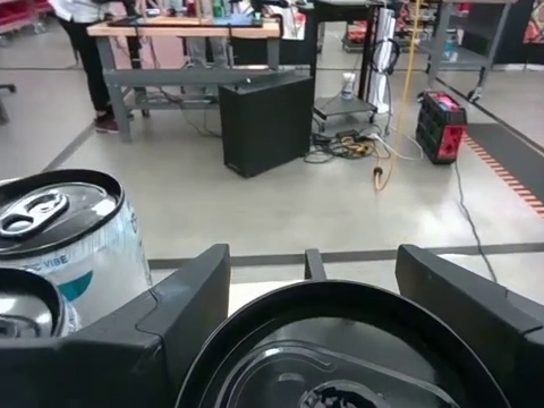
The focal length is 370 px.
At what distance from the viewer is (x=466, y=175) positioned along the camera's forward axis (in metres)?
2.416

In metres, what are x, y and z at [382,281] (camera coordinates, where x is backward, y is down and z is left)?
(-1.646, 0.350, -0.500)

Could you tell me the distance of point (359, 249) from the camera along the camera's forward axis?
6.010 feet

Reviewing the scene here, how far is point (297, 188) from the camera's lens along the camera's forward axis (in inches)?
90.84

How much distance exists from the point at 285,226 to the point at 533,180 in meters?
1.704

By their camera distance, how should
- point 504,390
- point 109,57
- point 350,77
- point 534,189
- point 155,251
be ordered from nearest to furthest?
point 504,390
point 155,251
point 534,189
point 109,57
point 350,77

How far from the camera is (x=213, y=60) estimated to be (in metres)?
2.639

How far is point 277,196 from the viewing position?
2235 mm

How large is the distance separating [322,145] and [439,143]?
2.732ft

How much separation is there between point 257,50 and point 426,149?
55.87 inches

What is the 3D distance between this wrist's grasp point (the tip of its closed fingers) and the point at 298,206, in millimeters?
2039

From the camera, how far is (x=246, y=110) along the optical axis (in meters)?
2.143

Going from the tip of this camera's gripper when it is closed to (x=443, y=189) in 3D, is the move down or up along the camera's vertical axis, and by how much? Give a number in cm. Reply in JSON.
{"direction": "up", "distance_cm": 10.7}

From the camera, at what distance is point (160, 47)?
2.823 meters

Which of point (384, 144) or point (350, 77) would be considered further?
point (350, 77)

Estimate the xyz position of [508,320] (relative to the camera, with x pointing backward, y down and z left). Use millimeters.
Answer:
(-61, 20, -41)

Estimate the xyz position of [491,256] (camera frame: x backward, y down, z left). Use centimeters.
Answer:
(-175.9, 26.0, -108.2)

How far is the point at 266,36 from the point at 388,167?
1.186 m

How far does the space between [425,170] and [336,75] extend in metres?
1.870

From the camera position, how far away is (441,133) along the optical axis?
241.4 cm

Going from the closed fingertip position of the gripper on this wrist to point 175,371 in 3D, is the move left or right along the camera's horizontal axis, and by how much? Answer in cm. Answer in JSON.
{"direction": "left", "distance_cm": 3.3}

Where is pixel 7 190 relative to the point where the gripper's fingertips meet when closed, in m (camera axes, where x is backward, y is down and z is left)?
(-0.037, -0.022, 0.117)

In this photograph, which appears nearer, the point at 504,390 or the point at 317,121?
the point at 504,390

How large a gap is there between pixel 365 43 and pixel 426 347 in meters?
3.355

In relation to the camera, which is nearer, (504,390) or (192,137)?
(504,390)

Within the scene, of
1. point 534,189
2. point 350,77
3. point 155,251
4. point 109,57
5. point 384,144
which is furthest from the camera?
point 350,77

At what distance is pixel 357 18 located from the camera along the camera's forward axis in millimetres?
2855
